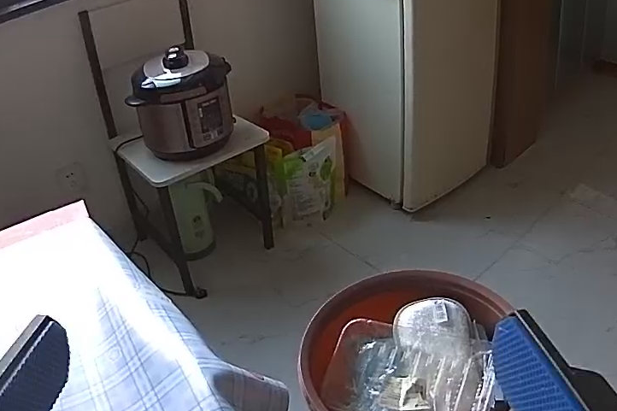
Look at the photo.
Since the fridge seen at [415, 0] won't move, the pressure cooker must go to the right in the image to meet it.
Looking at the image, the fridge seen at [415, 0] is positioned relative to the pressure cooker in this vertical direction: up.
